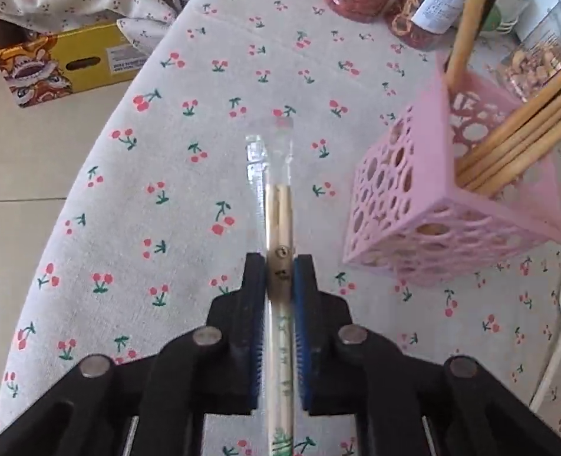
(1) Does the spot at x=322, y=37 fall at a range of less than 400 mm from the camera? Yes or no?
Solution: yes
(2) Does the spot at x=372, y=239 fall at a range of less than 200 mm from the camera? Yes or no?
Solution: yes
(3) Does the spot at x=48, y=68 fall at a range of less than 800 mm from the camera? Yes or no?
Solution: yes
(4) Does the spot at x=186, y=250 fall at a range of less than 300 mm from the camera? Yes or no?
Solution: yes
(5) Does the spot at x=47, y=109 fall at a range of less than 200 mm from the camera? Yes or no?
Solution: no
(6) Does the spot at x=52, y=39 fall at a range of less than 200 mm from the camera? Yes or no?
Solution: no
